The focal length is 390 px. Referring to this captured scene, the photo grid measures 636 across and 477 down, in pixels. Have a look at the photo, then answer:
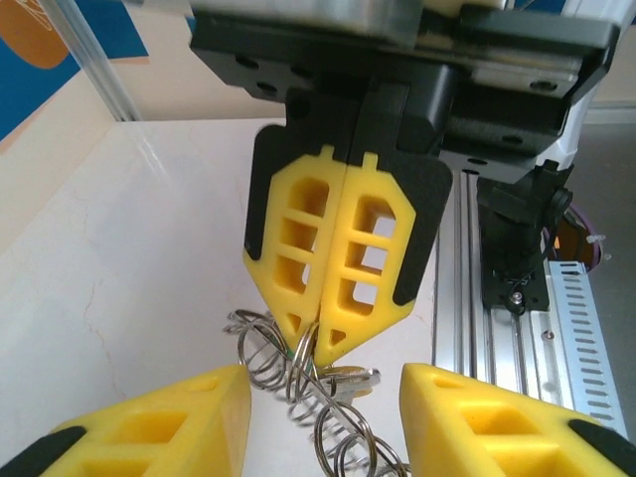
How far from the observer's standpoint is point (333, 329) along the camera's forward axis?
11.2cm

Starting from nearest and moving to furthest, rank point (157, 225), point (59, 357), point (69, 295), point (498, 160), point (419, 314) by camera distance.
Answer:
point (498, 160), point (419, 314), point (59, 357), point (69, 295), point (157, 225)

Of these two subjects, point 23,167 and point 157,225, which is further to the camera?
point 23,167

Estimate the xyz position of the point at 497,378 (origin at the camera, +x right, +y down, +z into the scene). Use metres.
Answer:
(0.187, 0.146, 0.405)

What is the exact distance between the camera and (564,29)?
0.082m

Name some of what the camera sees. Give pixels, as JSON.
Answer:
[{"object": "keyring", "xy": [343, 437]}, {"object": "pale key", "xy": [350, 378]}]

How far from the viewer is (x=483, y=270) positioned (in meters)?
0.483

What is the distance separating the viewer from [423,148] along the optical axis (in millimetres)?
92

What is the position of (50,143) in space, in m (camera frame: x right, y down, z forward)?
(-0.505, -0.178, 0.728)

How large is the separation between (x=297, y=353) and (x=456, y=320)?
38.6cm

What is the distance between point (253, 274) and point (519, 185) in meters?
0.364

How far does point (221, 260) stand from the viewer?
0.568 meters

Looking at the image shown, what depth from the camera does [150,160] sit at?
29.86 inches

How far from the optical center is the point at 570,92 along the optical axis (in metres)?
0.094

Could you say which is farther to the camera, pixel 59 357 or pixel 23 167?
pixel 23 167

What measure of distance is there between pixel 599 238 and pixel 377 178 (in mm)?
511

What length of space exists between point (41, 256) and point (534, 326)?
28.61 inches

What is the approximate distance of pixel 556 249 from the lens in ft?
1.601
